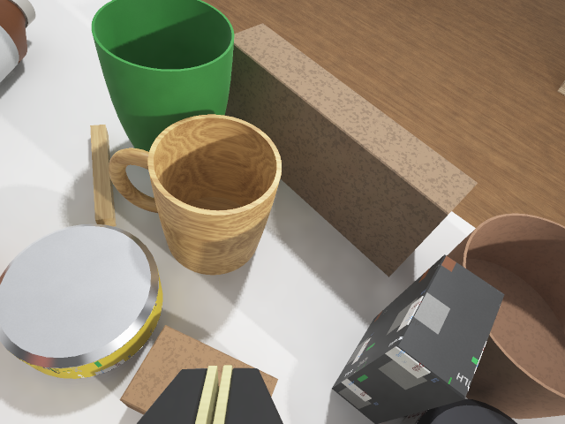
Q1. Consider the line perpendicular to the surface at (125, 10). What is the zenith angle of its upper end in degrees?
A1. 90°.

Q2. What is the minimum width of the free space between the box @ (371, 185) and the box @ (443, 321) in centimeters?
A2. 3.6cm.

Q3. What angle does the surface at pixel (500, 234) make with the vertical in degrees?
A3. 1°.

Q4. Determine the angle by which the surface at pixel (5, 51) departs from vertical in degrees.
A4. 7°.

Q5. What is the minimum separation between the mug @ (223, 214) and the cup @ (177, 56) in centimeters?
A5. 0.8cm.

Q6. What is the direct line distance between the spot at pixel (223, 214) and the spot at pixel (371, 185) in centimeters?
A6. 10.4cm.

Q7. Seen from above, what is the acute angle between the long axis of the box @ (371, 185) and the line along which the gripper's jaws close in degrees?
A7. 46°.

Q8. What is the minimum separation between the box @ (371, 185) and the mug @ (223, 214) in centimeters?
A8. 3.9cm.

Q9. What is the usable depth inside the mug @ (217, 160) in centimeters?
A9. 7.9cm.

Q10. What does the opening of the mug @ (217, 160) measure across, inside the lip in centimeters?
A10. 6.9cm.

